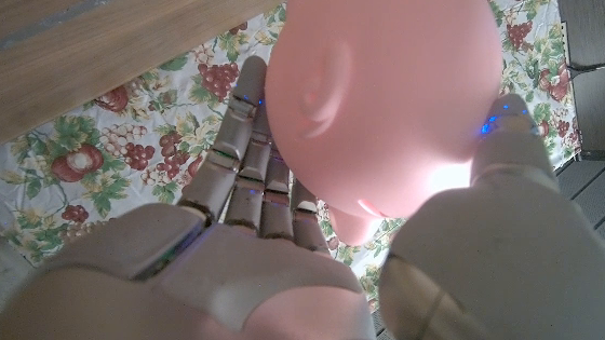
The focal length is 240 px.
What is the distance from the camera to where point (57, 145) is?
0.543 meters

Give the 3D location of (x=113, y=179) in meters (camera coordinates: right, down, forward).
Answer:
(-0.421, 0.021, 0.571)

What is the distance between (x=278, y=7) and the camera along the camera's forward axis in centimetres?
60.0

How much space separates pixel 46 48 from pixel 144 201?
1.086 ft

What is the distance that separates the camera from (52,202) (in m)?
0.554

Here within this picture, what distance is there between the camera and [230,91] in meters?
0.597

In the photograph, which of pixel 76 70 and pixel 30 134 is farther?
pixel 30 134

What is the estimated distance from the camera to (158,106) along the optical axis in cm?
57.0

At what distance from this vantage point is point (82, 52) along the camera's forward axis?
0.379 m

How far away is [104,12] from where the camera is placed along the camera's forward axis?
13.00 inches

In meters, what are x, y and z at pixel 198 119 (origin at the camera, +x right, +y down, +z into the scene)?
(-0.243, -0.109, 0.591)

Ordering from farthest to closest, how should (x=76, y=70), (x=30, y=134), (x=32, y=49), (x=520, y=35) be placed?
(x=520, y=35), (x=30, y=134), (x=76, y=70), (x=32, y=49)

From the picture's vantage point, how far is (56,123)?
1.766 ft

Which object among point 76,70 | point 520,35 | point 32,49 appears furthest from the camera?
point 520,35

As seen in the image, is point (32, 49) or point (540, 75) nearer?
point (32, 49)

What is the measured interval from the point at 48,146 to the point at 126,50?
0.293 metres

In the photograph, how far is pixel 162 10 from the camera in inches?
15.25

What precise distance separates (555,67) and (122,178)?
4.364 ft

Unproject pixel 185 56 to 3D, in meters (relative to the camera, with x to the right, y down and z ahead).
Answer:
(-0.260, -0.234, 0.570)

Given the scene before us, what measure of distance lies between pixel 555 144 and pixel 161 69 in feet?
4.107

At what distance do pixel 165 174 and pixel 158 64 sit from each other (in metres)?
0.223

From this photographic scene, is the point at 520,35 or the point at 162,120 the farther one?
the point at 520,35

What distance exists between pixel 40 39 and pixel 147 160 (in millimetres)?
292
